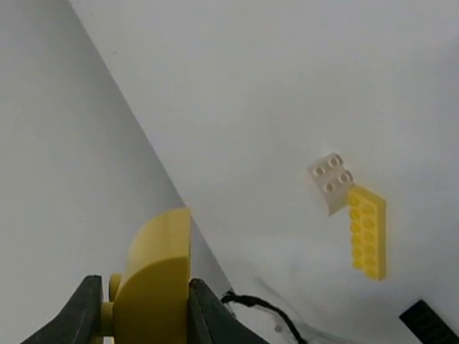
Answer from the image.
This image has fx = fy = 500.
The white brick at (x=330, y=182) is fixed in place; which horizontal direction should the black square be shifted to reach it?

Left

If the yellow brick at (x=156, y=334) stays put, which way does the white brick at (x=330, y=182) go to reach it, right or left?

Left

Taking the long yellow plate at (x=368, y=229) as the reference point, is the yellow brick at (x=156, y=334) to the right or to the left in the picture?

Left

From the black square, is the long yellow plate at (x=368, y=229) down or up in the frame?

Up

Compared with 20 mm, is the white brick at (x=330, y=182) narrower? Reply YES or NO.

NO

